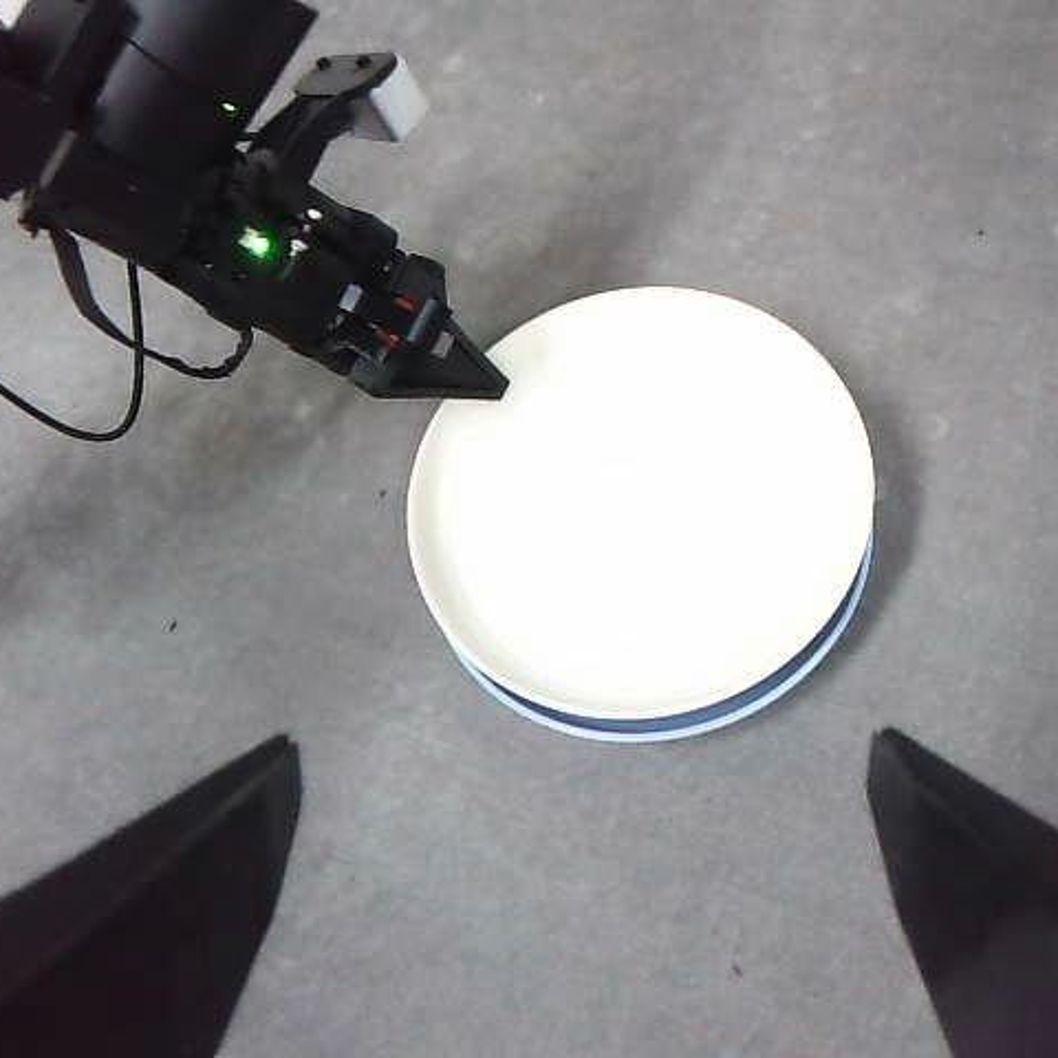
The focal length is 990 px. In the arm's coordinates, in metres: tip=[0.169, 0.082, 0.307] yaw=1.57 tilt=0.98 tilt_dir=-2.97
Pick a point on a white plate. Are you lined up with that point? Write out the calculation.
White plate: at (642, 527)
Spot straight below the gripper: (780, 1046)
Offset right in the picture ~ -0.037 m
Offset up in the picture ~ 0.202 m
Picture right, in the arm's axes = (cos(yaw), sin(yaw)) = (cos(1.57), sin(1.57)) = (0.001, 1.000)
Picture up, in the arm's axes = (-sin(yaw), cos(yaw)) = (-1.000, 0.001)
Move = offset right * picture right + offset up * picture up = -0.037 * (0.001, 1.000) + 0.202 * (-1.000, 0.001) = (-0.202, -0.037) m
Goal = tip + move = (0.169, 0.082) + (-0.202, -0.037) = (-0.033, 0.045) m
Distance to move = sqrt((-0.202)**2 + (-0.037)**2) = 0.205 m
Lined up (within 0.02 m)? 0.205 >= 0.02, so no
